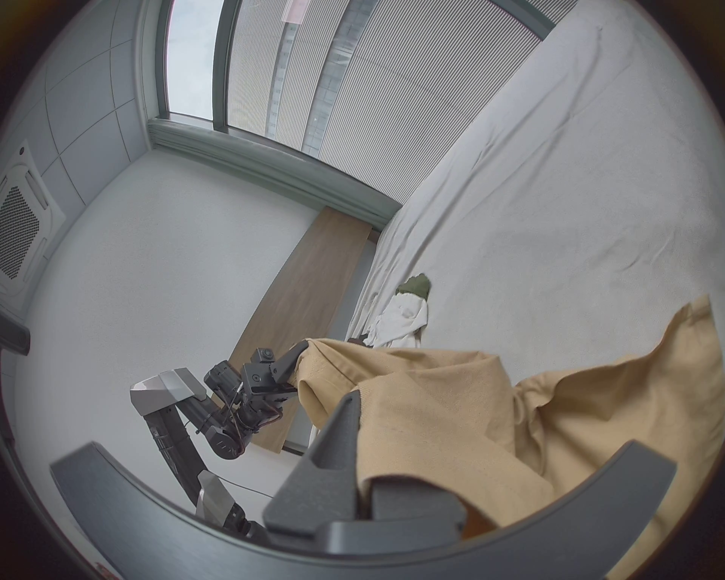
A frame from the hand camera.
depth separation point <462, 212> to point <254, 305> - 53.5 cm
